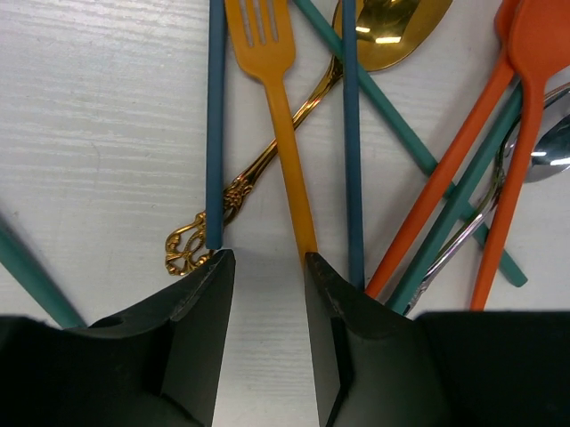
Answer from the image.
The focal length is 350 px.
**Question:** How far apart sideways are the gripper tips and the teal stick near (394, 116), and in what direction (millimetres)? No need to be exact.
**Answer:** right 51 mm

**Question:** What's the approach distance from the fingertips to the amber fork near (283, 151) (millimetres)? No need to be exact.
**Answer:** 27 mm

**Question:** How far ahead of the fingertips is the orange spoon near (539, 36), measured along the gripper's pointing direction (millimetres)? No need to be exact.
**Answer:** 52 mm

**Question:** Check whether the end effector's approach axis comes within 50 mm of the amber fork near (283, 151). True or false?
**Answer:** true

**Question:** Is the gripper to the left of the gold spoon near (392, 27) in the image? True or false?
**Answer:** true

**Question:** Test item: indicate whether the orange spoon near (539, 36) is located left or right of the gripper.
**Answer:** right

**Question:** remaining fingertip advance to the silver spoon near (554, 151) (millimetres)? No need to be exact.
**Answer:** 31 mm

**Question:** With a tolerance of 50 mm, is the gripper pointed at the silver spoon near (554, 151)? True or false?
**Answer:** false

